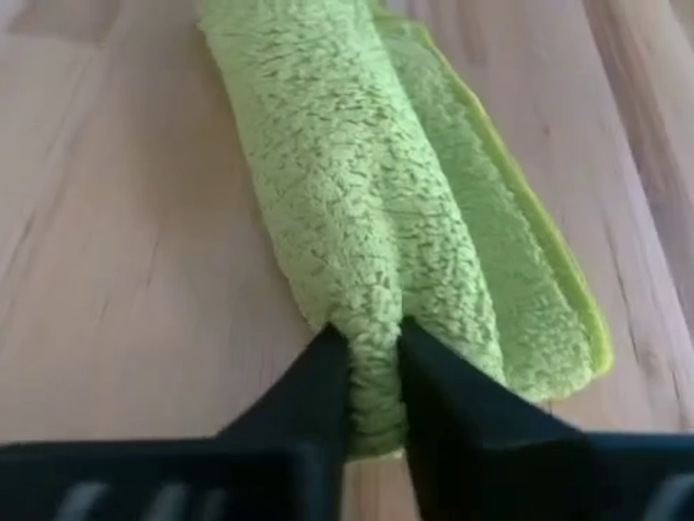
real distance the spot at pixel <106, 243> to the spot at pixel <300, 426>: 6.2 centimeters.
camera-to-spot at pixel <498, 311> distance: 10.9 centimeters.
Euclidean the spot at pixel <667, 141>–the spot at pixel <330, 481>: 13.8 centimeters.
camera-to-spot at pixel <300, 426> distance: 6.1 centimeters.
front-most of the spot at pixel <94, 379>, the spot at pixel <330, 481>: The spot at pixel <330, 481>.
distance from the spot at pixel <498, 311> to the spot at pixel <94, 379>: 8.6 centimeters.
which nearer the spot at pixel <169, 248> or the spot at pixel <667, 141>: The spot at pixel <169, 248>.
